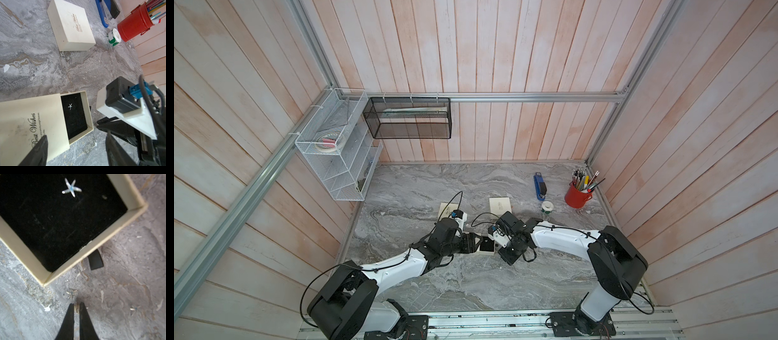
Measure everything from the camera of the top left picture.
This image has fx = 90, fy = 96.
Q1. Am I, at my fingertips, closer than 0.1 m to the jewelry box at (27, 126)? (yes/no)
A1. Yes

